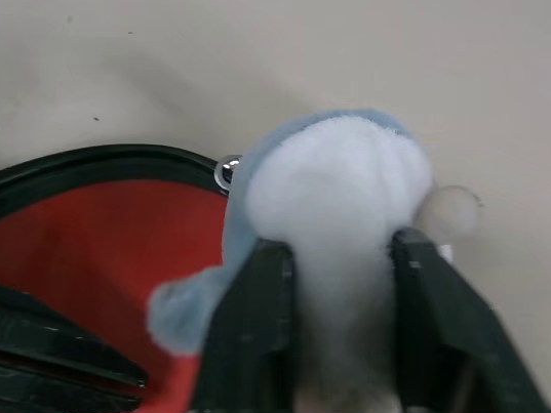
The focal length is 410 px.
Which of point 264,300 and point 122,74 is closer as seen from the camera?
point 264,300

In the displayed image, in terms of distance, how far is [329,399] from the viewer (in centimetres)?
7.7

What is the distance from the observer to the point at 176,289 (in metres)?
0.097

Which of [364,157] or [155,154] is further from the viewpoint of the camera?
[155,154]

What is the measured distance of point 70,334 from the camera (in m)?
0.115

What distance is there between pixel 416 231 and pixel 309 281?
0.026 m

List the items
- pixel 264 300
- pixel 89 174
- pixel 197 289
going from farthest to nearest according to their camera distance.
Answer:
1. pixel 89 174
2. pixel 197 289
3. pixel 264 300

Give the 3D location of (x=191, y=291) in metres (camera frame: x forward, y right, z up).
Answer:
(0.094, -0.019, -0.019)

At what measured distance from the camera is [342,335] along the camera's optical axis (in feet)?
0.255

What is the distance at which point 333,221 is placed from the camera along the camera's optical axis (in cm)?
8.0

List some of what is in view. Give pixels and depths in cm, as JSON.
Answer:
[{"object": "small plush charm", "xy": [333, 191], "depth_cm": 8.2}]

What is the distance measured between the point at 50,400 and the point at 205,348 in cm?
7.2

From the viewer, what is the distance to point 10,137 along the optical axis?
177mm

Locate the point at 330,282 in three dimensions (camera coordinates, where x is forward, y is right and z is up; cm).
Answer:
(7.8, 1.1, -1.5)

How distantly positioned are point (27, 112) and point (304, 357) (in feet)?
0.576

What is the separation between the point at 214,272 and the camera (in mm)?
95

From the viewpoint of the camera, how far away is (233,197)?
95mm
